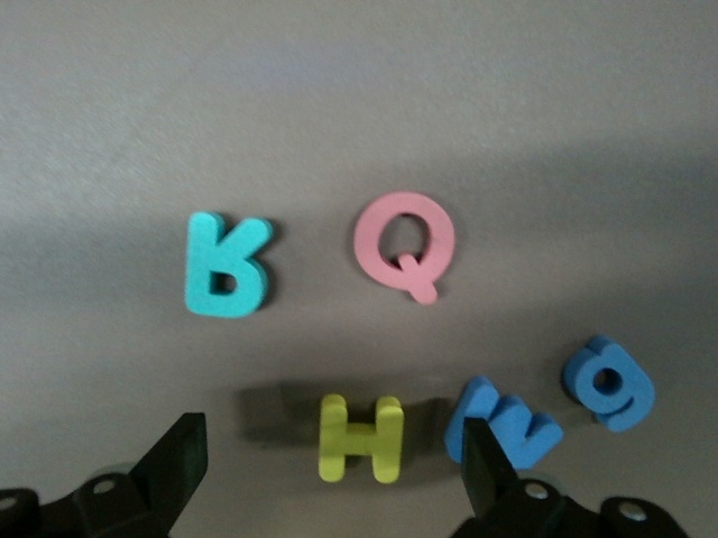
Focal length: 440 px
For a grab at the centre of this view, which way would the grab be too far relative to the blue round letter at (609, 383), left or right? left
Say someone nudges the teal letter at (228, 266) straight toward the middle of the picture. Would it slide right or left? right
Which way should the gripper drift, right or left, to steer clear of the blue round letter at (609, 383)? left
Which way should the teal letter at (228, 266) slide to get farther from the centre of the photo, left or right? left
